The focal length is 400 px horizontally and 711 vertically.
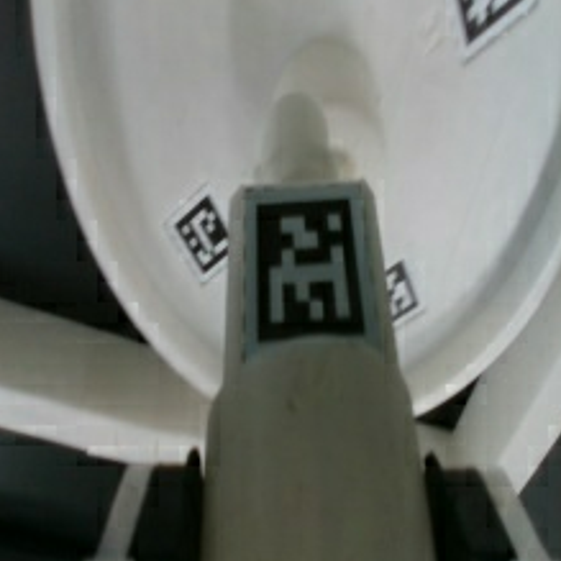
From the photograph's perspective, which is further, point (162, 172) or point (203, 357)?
point (203, 357)

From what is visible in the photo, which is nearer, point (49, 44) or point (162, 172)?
point (49, 44)

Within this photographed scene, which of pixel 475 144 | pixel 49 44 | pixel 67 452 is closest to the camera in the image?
pixel 49 44

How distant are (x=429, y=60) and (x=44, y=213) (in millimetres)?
165

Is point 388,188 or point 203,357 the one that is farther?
point 203,357

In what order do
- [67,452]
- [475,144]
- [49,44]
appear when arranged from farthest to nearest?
[67,452]
[475,144]
[49,44]

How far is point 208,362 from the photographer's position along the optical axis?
0.200 metres

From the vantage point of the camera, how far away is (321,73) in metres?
0.141

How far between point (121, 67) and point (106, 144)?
0.068 feet

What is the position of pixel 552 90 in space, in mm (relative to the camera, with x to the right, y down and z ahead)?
(99, -39, 146)

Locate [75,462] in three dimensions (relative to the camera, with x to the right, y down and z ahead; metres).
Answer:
(-0.130, 0.065, 0.261)

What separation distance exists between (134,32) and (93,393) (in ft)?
0.354

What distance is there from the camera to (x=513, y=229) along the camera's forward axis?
172mm

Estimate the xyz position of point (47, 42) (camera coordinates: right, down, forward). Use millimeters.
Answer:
(-78, -45, 136)

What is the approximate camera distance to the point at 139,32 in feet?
0.471

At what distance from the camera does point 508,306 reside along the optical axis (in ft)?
0.587

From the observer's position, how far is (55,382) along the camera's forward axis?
7.80 inches

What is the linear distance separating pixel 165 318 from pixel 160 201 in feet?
0.109

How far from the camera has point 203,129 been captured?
0.158m

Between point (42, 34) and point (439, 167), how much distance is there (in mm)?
146

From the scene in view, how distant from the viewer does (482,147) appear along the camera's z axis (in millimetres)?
157

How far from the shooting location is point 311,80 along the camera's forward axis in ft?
0.464

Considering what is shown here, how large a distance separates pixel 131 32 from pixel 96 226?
0.047 m
